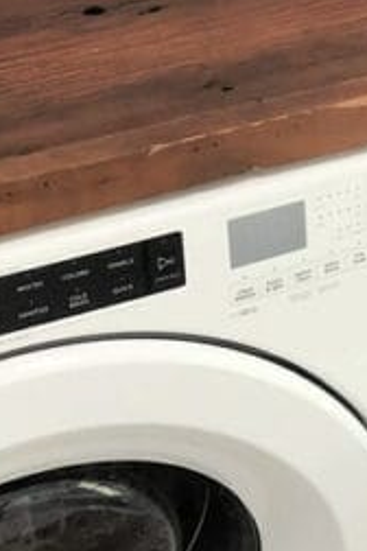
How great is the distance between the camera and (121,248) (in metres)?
0.88

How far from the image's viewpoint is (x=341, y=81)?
91 cm

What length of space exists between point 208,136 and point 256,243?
90 millimetres

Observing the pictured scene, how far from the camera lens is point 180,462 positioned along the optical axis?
1042 millimetres

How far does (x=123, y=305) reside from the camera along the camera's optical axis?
90 centimetres

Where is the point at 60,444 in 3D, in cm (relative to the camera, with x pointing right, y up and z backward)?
(-8, -11, -96)

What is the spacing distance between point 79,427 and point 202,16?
282 mm

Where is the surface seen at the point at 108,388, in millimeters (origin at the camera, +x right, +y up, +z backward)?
(-46, -69, -921)

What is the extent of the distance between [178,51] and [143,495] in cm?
37

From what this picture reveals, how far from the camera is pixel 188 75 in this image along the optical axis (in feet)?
3.02

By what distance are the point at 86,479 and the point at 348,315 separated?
0.24 meters

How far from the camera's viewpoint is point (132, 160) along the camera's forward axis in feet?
2.81

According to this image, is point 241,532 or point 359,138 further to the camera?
point 241,532

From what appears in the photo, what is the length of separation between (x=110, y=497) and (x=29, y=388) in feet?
0.82

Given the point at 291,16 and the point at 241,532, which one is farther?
the point at 241,532

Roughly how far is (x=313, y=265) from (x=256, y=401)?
0.10 metres

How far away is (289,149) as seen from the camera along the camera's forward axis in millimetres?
899

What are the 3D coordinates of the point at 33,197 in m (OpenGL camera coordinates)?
(-0.09, 0.04, -0.85)

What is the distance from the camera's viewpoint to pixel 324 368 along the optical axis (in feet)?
3.33

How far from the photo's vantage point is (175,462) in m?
1.04
